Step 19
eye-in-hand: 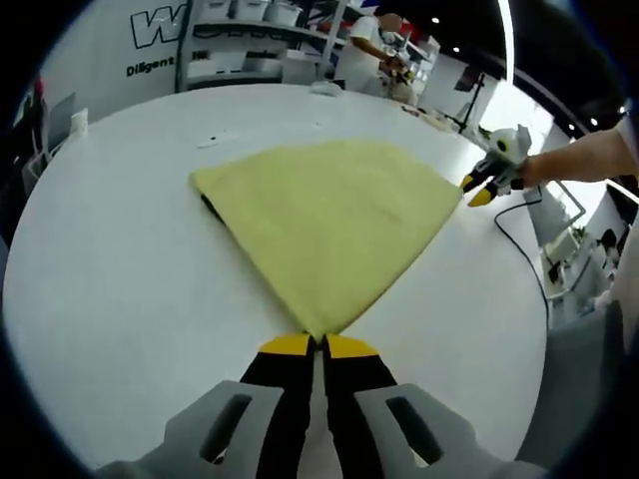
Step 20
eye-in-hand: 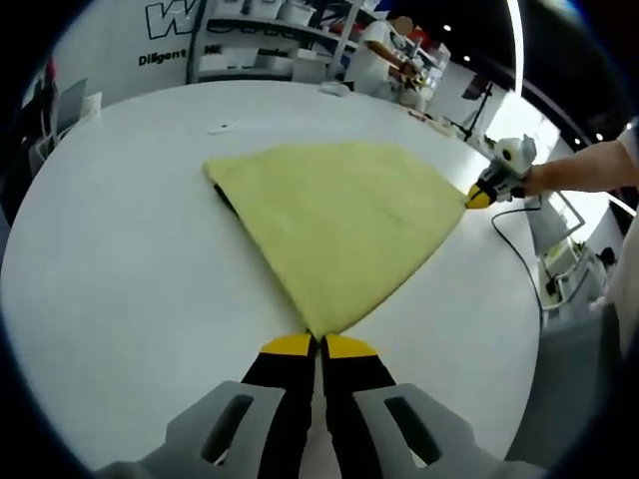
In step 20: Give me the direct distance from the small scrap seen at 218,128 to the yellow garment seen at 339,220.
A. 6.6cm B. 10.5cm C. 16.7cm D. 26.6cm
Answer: D. 26.6cm
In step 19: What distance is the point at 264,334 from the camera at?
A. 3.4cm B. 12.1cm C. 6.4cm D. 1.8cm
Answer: B. 12.1cm
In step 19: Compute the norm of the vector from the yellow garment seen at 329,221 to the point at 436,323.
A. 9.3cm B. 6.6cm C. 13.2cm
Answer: C. 13.2cm
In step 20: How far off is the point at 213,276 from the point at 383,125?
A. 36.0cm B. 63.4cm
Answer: B. 63.4cm
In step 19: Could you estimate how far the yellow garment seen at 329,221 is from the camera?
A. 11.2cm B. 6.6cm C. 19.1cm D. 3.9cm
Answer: C. 19.1cm
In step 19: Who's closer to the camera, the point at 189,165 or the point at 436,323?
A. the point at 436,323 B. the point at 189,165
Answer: A. the point at 436,323
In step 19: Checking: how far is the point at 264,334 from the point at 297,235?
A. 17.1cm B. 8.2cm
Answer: B. 8.2cm
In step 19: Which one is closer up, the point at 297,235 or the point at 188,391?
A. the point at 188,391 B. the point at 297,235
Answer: A. the point at 188,391
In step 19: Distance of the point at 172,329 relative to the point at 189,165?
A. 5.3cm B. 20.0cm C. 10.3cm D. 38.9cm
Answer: B. 20.0cm
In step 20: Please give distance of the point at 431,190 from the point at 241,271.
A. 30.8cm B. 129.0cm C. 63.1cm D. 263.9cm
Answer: A. 30.8cm
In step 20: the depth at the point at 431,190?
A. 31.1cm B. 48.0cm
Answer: A. 31.1cm
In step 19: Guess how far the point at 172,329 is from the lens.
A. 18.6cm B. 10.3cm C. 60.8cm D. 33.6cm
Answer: B. 10.3cm
